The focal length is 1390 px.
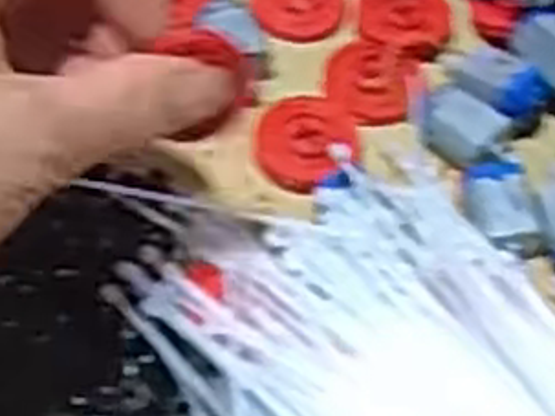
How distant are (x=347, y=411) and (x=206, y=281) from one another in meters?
0.05

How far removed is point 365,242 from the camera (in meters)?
0.39

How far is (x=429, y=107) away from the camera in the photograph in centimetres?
41.9

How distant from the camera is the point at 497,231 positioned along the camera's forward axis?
0.40 meters

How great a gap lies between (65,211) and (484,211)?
0.12 metres

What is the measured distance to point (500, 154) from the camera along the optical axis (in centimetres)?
42.1

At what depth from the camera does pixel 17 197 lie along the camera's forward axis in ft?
0.99

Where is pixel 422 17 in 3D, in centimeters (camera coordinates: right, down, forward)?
(4.7, -6.3, 45.7)

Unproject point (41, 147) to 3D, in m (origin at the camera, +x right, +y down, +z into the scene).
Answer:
(-0.052, -0.013, 0.304)

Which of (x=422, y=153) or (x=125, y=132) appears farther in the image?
(x=422, y=153)

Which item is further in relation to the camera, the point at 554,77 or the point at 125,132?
the point at 554,77

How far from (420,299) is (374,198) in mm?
34

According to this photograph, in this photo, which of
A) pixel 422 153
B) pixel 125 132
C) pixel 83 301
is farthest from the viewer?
pixel 422 153

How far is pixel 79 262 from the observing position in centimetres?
38.0

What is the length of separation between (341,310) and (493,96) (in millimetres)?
92

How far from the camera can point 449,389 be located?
14.40 inches

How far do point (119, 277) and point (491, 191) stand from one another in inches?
4.38

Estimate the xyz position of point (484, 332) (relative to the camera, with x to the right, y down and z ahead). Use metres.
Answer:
(0.055, 0.033, 0.379)

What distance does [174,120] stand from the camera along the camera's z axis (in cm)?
33.6

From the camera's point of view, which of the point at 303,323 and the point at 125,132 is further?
the point at 303,323

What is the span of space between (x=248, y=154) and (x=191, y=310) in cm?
7.1

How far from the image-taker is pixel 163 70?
33.2 centimetres

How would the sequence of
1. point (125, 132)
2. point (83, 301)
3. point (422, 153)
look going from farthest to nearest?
point (422, 153) > point (83, 301) > point (125, 132)
